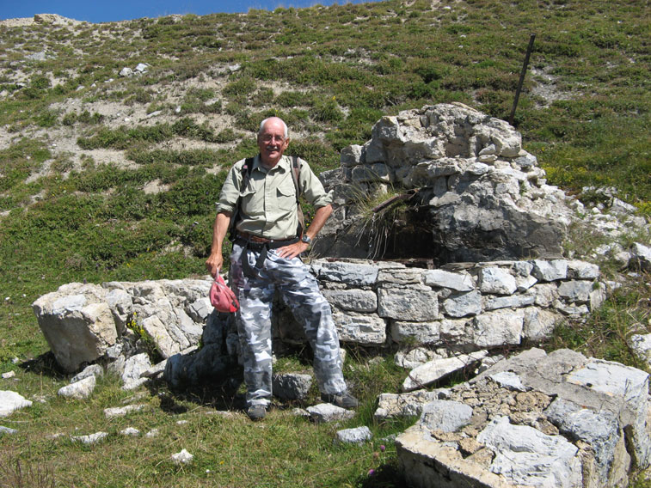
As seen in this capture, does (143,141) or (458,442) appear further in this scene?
(143,141)

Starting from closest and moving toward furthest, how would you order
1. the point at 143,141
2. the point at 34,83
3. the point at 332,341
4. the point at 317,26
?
the point at 332,341
the point at 143,141
the point at 34,83
the point at 317,26

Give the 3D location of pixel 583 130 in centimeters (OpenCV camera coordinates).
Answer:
(681, -301, 1270)

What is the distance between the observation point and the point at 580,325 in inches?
179

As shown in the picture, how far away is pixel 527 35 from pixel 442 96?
7.97 m

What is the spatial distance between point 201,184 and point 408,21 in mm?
17277

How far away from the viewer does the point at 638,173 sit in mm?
9062

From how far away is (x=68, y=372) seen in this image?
5840 mm

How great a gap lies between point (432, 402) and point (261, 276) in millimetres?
1686

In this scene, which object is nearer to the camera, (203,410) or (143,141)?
(203,410)

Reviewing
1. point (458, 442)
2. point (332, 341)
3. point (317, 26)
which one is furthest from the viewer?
point (317, 26)

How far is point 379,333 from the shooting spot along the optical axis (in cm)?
450

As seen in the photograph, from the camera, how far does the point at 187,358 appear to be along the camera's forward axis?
16.3 feet

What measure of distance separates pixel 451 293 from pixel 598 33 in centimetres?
2090

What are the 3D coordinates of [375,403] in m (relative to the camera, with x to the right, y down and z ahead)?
(0.40, 1.29, 3.88)

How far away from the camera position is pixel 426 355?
443 cm

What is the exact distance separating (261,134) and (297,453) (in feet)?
8.36

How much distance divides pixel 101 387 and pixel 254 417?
2.07 meters

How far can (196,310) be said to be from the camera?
598cm

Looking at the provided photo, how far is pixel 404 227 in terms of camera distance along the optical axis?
5.86m

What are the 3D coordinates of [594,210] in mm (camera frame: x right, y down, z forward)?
(3928, -483, 7020)

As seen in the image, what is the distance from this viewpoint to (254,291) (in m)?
4.06

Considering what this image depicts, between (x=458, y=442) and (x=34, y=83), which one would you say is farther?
(x=34, y=83)
